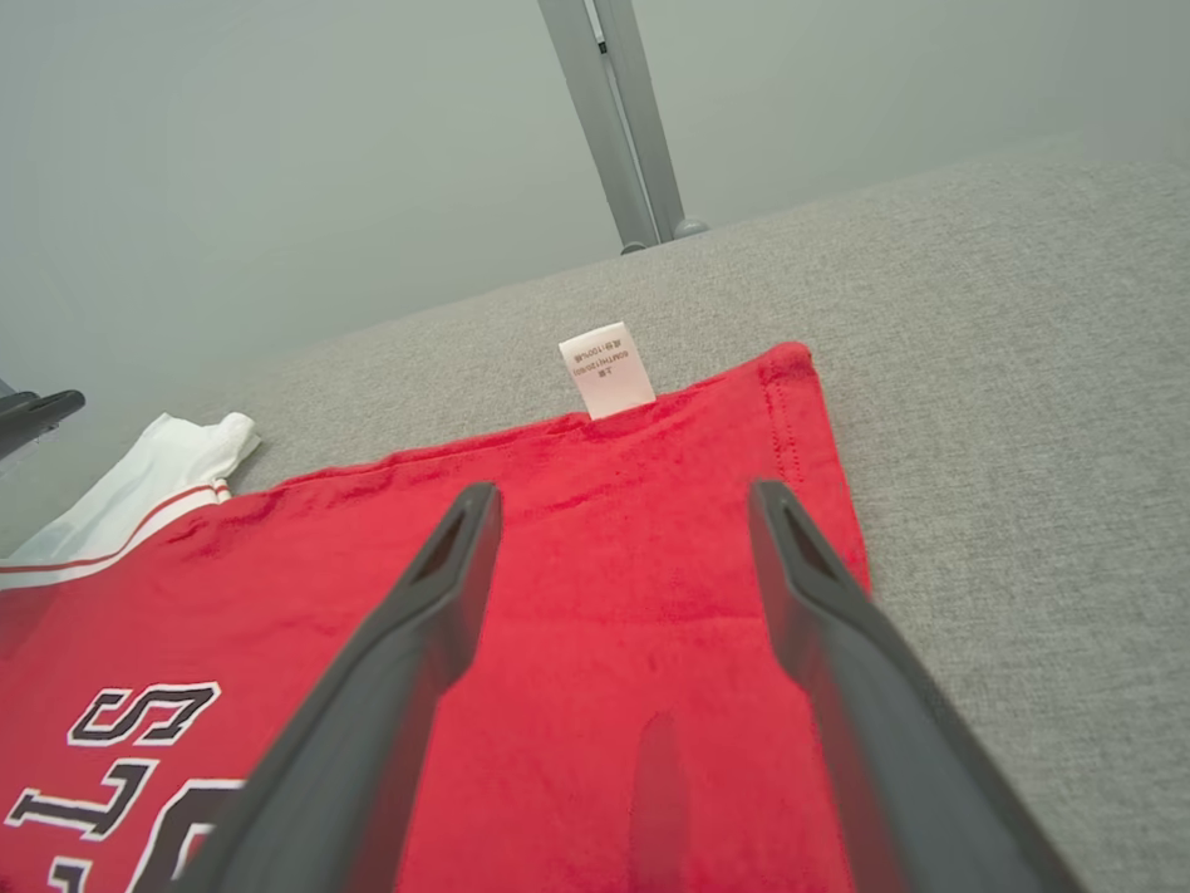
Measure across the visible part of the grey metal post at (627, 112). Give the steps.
Actual span ~ 6.8 cm
Edge pixels: (583, 127), (655, 103)
Span in the image = sqrt((655 - 583)**2 + (127 - 103)**2) = 76 px
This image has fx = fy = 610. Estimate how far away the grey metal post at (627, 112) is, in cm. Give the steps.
Distance from the camera = focal length * actual span / span in the image = 610 * 6.8 / 76 = 54.6 cm
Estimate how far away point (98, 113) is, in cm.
56.7
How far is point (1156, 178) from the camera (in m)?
0.253
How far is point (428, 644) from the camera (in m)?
0.077
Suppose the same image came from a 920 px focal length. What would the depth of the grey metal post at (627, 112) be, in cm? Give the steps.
Distance from the camera = focal length * actual span / span in the image = 920 * 6.8 / 76 = 82.3 cm
